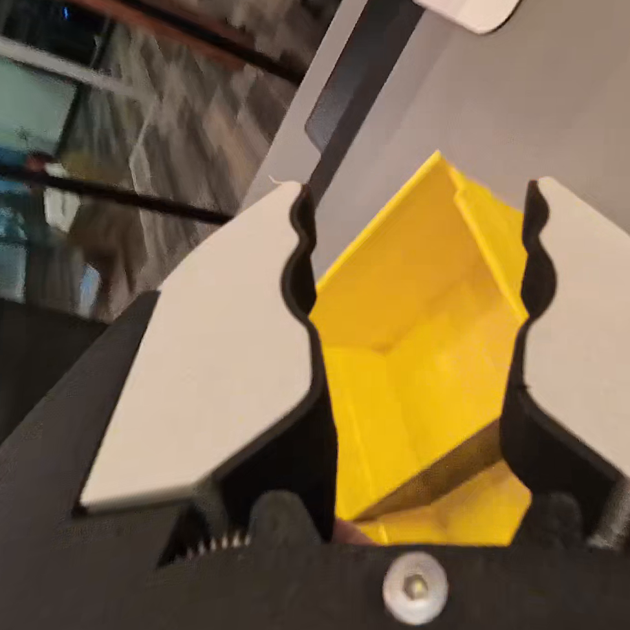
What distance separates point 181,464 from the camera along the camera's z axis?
0.237ft

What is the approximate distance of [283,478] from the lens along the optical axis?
7.7cm

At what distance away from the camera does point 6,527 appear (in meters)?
0.07

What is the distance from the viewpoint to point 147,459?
0.241 feet

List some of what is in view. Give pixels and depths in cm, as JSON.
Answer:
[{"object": "small bin", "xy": [418, 331], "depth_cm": 44.0}]

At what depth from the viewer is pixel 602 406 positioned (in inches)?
2.62

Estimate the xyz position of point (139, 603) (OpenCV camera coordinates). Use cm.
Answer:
(-1.5, 2.5, 5.8)

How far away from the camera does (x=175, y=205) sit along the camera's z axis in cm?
193.5

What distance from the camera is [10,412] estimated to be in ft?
4.38

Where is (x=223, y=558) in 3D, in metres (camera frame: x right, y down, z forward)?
(-0.008, 0.023, 0.059)

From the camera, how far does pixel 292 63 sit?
2.27 metres
